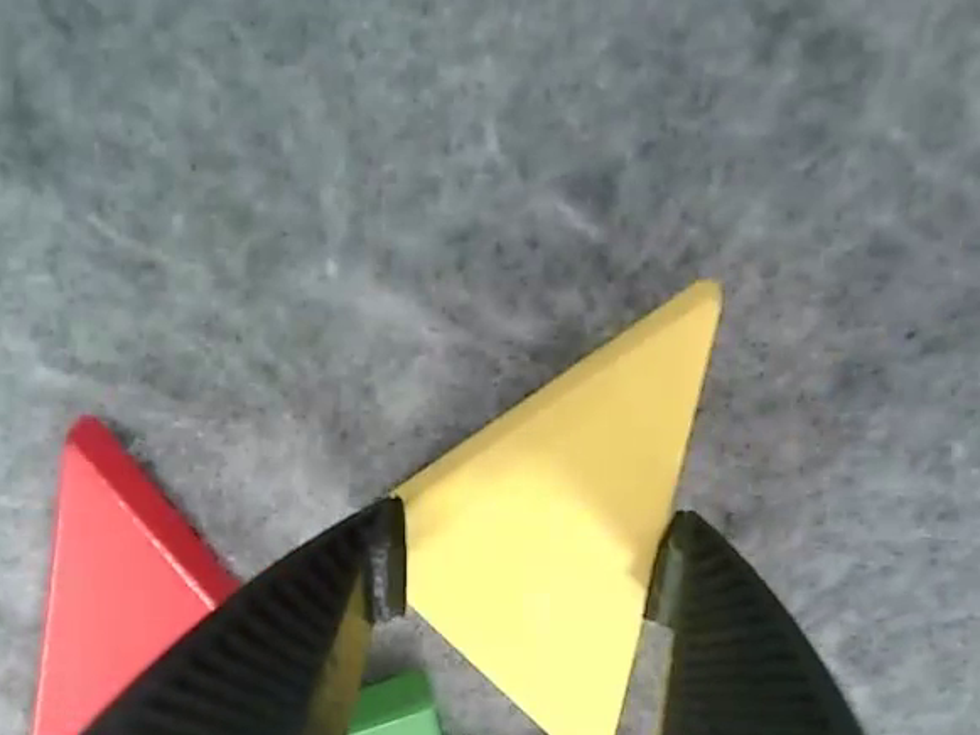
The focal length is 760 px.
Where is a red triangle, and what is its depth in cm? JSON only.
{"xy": [135, 577], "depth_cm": 13.0}
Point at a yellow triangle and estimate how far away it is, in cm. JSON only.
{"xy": [537, 523], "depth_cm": 11.8}
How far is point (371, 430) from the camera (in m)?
0.12
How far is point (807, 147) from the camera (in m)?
0.10
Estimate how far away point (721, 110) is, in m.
0.10
